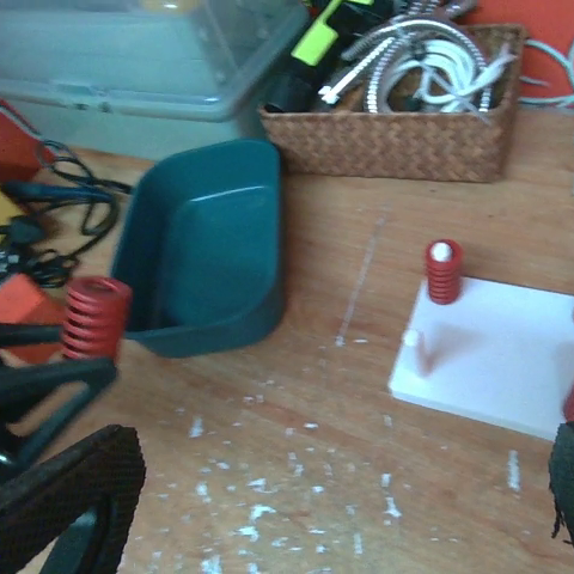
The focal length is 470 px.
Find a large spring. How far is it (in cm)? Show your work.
Position in the image: (97, 299)
Endpoints: (92, 357), (101, 277)
Span in the image = sqrt((101 - 92)^2 + (357 - 277)^2) = 81 px
Real span ≈ 4.2 cm
Depth = focal length * real span / span in the image = 470 * 4.2 / 81 = 24.4 cm
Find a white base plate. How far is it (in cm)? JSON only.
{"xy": [508, 349], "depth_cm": 36.4}
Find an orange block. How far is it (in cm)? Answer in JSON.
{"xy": [19, 301], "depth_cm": 44.2}
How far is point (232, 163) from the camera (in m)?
0.533
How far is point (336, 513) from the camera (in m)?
0.332
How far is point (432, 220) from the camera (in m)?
0.479
